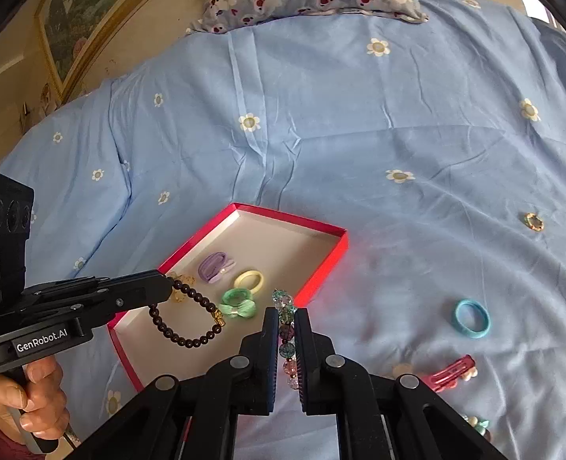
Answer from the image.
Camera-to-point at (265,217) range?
about 36.6 centimetres

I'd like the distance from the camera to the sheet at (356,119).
about 42.2 centimetres

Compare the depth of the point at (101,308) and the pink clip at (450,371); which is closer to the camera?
the point at (101,308)

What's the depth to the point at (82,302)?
about 9.8 centimetres

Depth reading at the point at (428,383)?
about 12.7 centimetres

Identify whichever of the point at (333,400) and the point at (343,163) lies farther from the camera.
the point at (343,163)

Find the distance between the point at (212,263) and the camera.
about 31.9 centimetres

